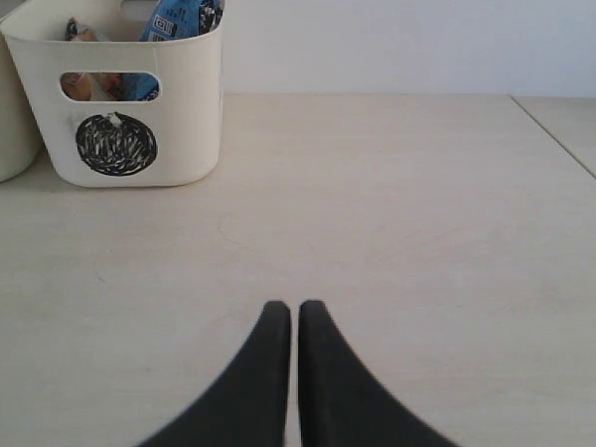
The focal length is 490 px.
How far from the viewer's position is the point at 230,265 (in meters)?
0.395

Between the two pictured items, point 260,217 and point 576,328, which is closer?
point 576,328

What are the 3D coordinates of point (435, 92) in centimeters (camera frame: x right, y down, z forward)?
(19.1, -18.1, 67.3)

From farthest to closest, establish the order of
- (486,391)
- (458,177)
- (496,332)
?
1. (458,177)
2. (496,332)
3. (486,391)

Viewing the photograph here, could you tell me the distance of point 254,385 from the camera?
0.263 feet

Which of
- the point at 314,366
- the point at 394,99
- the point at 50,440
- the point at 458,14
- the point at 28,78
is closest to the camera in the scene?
the point at 314,366

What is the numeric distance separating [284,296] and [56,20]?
14.93 inches

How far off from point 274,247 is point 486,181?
0.242 meters

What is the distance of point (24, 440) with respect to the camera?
0.917 feet

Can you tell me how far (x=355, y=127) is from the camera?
59.3 cm

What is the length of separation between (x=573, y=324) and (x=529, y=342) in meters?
0.042

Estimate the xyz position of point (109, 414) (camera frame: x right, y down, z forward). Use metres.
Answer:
(-0.109, 0.111, 0.293)

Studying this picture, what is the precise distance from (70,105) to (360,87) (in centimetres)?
38.6

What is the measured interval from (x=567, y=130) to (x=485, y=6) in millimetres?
185

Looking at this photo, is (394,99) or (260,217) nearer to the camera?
(260,217)

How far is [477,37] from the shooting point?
0.626 metres

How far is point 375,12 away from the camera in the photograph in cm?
59.9

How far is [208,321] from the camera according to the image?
349 millimetres

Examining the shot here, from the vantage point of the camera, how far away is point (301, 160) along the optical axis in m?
0.528

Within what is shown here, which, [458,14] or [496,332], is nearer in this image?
[496,332]

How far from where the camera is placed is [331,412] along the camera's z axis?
0.073 meters

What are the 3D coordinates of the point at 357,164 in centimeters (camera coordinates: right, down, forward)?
(6.4, -6.4, 52.6)

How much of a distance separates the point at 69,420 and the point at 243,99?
1.501 ft
